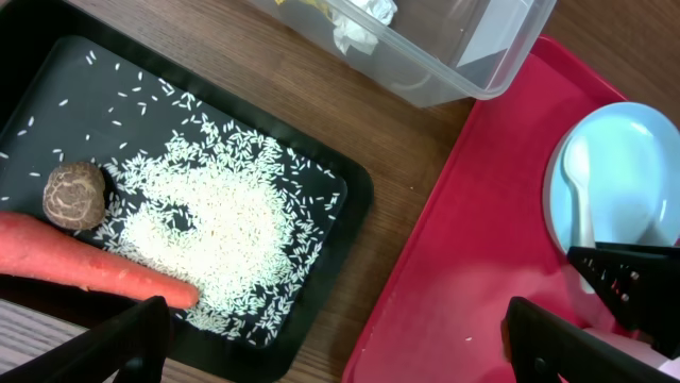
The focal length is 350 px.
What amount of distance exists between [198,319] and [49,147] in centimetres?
17.1

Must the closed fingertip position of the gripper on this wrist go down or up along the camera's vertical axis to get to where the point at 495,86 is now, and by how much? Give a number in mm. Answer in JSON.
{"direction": "up", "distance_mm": 105}

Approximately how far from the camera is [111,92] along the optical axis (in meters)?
0.258

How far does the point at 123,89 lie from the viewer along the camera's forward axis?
26.0 centimetres

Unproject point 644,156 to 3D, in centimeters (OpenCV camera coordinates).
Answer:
(34.4, -4.0, 38.6)

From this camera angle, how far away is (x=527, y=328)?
84 mm

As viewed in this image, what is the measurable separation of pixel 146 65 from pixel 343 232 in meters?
0.205

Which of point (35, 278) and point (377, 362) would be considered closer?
point (35, 278)

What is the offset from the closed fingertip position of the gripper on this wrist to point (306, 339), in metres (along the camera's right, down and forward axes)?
(-0.029, 0.097, 0.211)

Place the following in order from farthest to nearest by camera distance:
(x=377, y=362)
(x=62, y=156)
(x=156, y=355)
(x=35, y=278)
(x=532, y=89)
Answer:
1. (x=532, y=89)
2. (x=377, y=362)
3. (x=62, y=156)
4. (x=35, y=278)
5. (x=156, y=355)

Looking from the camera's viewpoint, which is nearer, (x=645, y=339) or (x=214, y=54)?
(x=214, y=54)

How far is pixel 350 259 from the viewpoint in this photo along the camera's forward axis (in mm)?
312

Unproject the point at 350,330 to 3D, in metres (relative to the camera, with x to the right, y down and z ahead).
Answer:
(0.009, 0.126, 0.315)

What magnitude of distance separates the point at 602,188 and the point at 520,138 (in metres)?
0.119

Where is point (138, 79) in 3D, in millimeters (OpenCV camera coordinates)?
(-155, -87, 262)

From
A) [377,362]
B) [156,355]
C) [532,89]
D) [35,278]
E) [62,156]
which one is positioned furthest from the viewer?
[532,89]

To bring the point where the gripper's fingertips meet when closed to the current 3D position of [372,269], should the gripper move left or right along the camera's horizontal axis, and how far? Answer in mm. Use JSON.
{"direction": "right", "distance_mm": 31}

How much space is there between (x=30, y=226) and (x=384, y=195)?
0.264m

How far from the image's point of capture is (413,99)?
12.04 inches

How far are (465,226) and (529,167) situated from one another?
0.308 feet

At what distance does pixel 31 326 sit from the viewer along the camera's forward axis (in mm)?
255

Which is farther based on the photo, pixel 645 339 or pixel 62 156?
pixel 645 339

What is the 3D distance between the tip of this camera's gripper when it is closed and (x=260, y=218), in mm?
204

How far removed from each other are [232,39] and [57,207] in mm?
178

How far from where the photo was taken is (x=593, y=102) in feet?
1.216

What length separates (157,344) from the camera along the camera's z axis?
89 mm

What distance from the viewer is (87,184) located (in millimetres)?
236
